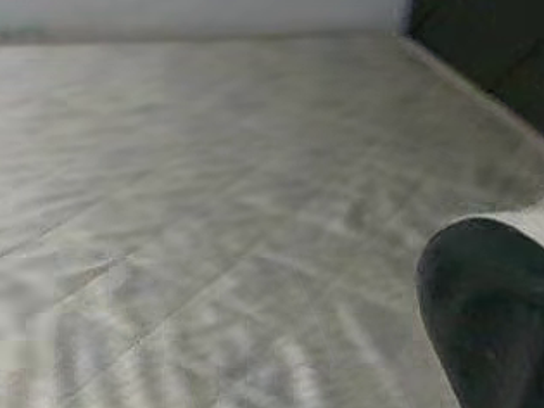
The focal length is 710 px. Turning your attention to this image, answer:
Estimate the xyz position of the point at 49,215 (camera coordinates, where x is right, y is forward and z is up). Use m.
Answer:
(-0.254, 0.776, -0.013)

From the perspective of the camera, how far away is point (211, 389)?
589 mm

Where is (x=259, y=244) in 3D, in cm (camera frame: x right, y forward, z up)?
(-1.6, 77.7, -4.5)

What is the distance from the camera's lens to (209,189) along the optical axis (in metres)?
0.864

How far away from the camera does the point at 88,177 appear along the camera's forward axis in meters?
0.855

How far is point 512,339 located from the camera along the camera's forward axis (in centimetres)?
8.4

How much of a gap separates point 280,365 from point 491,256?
21.68 inches

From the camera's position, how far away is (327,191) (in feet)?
2.928

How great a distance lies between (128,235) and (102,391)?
22.6 centimetres

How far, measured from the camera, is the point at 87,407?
55.2 centimetres

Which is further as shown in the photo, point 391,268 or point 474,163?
point 474,163

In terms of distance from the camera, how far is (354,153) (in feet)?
3.232

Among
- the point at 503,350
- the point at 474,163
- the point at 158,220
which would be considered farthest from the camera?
the point at 474,163

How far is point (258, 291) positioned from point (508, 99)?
2.044ft

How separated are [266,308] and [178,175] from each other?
0.869 ft

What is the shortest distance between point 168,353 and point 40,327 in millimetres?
121

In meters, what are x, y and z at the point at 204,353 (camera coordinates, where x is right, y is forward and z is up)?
(-0.061, 0.624, -0.134)

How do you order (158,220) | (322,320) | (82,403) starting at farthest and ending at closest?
(158,220), (322,320), (82,403)

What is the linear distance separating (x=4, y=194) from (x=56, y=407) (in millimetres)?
339

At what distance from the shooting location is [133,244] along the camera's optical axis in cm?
74.8

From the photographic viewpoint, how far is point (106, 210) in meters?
0.797

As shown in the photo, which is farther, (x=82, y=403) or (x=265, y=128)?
(x=265, y=128)
